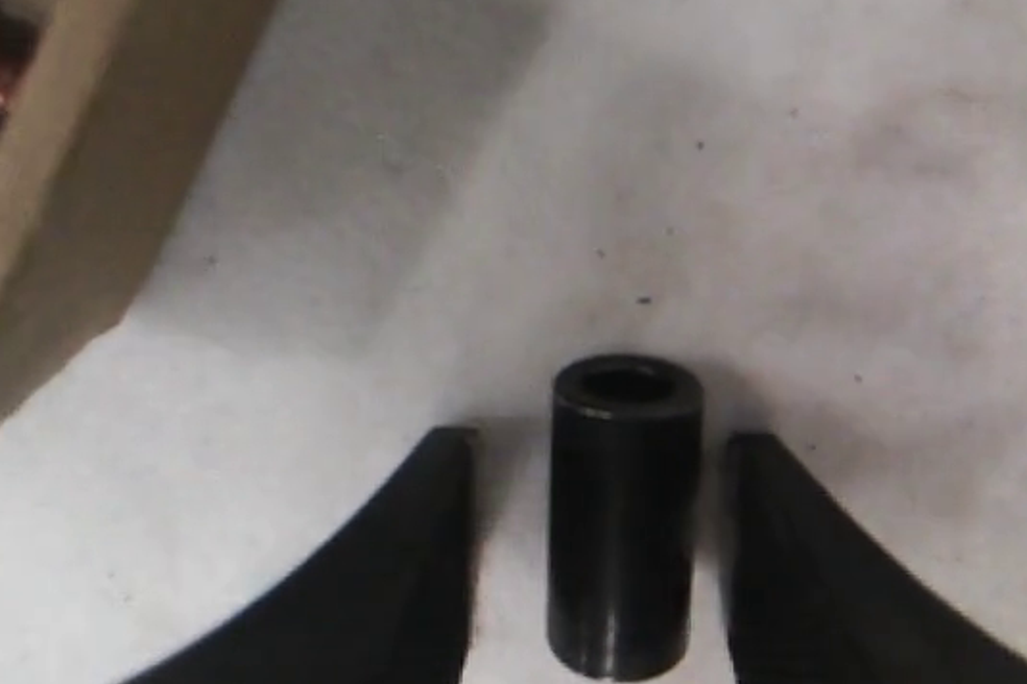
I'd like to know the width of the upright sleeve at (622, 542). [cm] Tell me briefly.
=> The true width of the upright sleeve at (622, 542) is 1.6 cm.
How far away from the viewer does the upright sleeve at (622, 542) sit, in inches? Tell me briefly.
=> From where the picture was taken, the upright sleeve at (622, 542) is about 4.2 in away.
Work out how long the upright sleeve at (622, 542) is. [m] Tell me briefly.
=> Measured end to end, the upright sleeve at (622, 542) is approximately 0.037 m.
